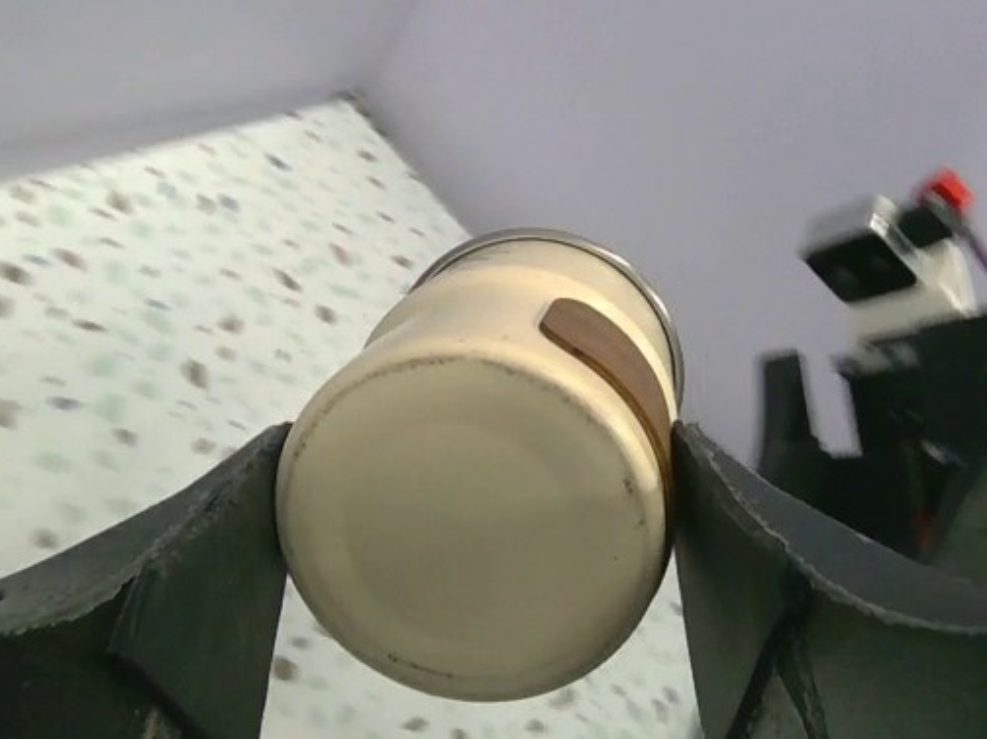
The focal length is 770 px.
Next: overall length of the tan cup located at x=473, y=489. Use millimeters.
Roughly 94 millimeters at its longest.
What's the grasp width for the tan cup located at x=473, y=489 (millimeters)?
I'd say 59 millimeters.
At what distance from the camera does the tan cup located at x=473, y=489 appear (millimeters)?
The camera is 116 millimeters from the tan cup located at x=473, y=489.
